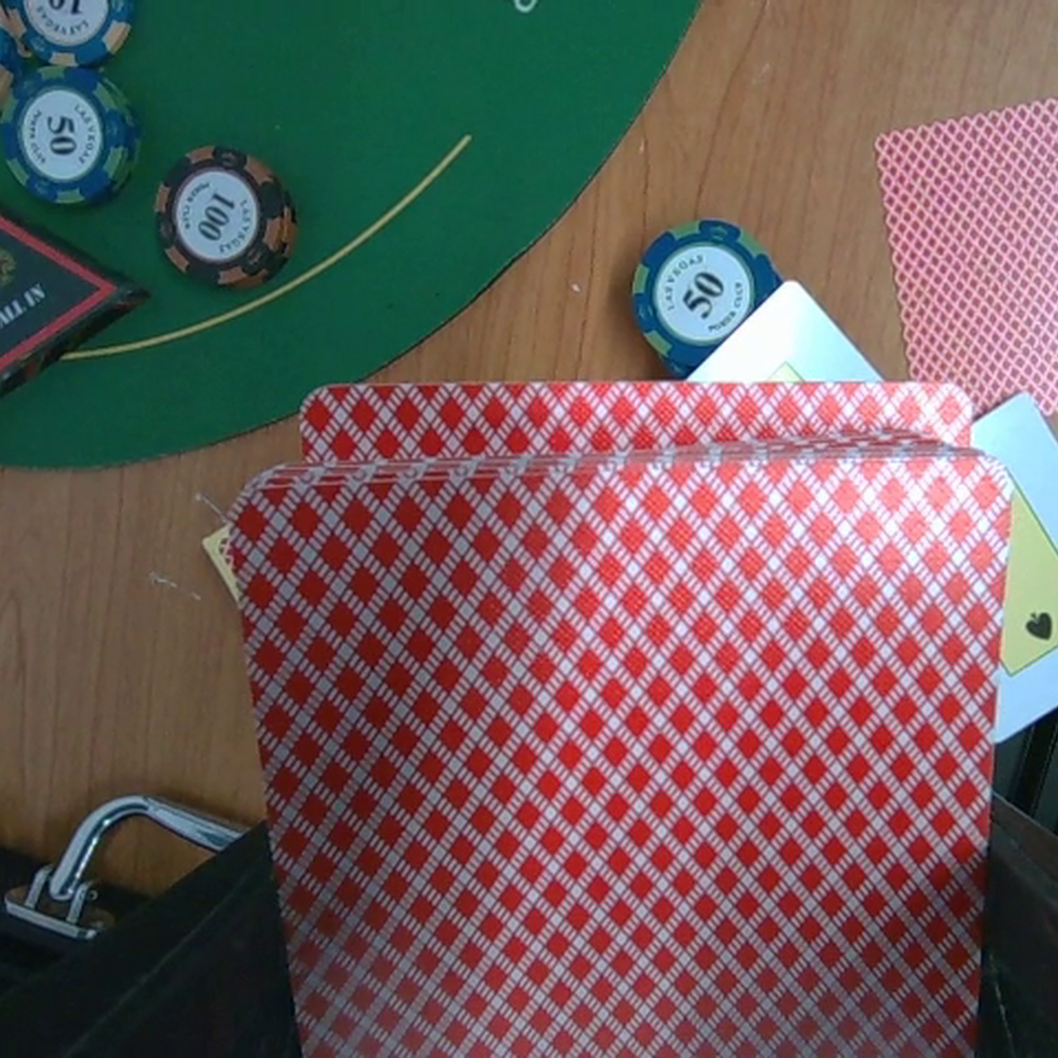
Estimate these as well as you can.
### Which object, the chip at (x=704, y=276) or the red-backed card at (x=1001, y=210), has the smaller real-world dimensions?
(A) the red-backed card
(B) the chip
(B) the chip

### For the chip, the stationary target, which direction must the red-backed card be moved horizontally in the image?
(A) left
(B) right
(A) left

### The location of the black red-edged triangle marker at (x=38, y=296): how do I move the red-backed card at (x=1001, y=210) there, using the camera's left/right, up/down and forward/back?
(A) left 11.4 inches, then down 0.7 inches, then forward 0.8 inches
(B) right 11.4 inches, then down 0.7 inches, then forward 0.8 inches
(A) left 11.4 inches, then down 0.7 inches, then forward 0.8 inches

